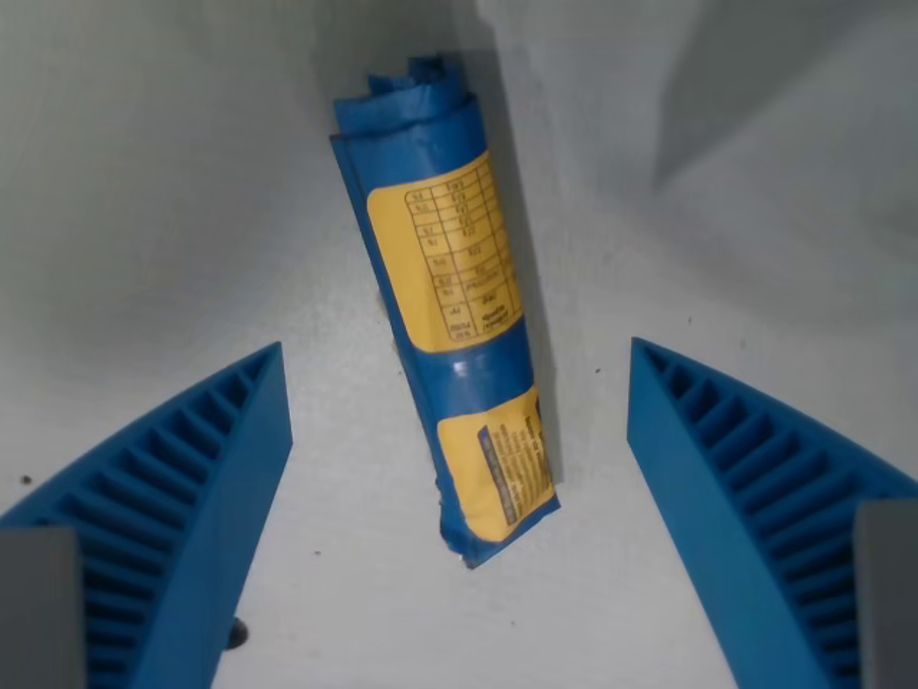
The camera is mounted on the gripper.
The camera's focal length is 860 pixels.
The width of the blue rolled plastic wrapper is 1.5 inches.
